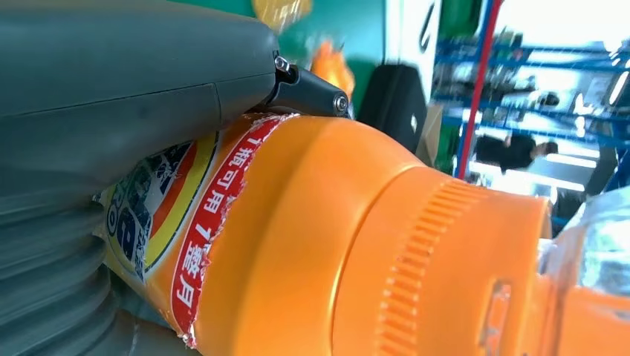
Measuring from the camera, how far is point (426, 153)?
0.848m

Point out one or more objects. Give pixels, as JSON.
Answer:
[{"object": "labelled bottle", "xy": [319, 245]}]

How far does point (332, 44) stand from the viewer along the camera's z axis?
45.0cm
